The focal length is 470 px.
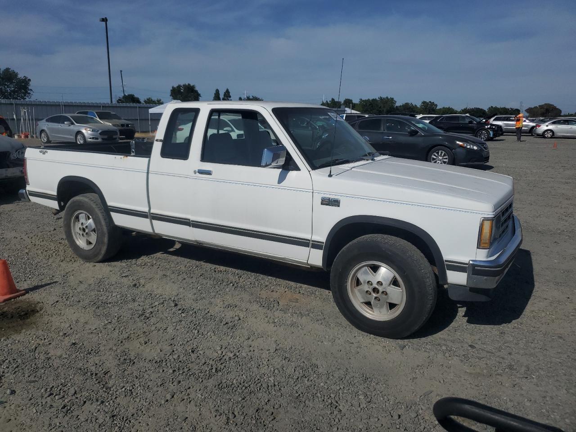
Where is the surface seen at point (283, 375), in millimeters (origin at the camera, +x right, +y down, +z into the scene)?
(-35, 1188, 3506)

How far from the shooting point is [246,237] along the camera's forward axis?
4.65m

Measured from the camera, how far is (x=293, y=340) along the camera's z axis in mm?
4027

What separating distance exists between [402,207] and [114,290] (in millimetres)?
3184

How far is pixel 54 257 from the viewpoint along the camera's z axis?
6.14 metres

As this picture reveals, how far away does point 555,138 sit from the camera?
101ft

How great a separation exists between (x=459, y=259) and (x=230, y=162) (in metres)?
2.35

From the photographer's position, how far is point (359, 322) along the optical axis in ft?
13.4

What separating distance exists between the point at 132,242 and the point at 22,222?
2.50 metres

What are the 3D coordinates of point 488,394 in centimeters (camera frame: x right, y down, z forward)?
(138, 123, 326)

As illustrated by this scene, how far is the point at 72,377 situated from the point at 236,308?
1.60 meters

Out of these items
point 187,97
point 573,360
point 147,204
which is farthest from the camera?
point 187,97

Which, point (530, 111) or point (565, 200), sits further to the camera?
point (530, 111)

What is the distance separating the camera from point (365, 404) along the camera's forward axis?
10.4 ft

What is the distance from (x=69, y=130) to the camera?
871 inches

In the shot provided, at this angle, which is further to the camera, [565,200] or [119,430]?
[565,200]

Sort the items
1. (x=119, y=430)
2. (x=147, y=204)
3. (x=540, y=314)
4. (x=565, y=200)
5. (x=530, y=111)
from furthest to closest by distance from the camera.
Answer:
1. (x=530, y=111)
2. (x=565, y=200)
3. (x=147, y=204)
4. (x=540, y=314)
5. (x=119, y=430)

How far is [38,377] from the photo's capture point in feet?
11.5

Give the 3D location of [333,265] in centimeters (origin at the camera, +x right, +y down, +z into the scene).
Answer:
(40, 43, 412)

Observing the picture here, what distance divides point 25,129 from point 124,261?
102ft

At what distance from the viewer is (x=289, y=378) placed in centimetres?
348

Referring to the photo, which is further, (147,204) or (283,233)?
(147,204)

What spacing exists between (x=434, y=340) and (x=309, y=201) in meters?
1.60
